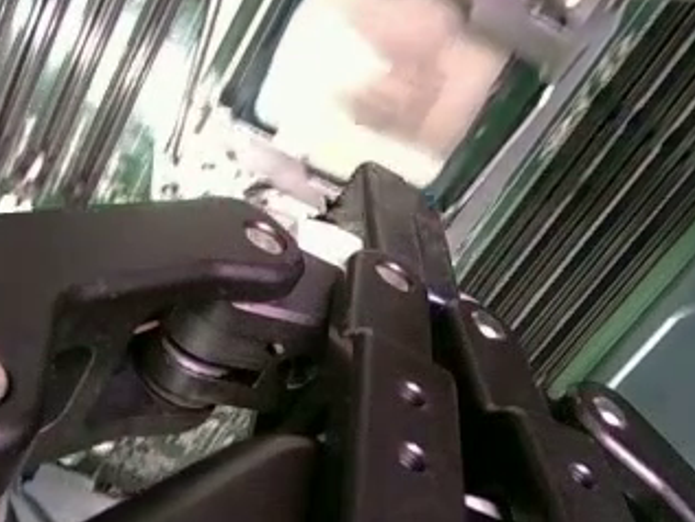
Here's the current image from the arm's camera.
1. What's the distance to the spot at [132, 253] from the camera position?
97 mm
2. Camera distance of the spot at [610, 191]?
202 mm
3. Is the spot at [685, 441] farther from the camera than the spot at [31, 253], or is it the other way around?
the spot at [685, 441]
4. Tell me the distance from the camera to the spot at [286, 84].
179 mm
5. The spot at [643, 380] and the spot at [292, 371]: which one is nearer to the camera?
the spot at [292, 371]
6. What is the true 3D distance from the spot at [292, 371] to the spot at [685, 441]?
118 mm
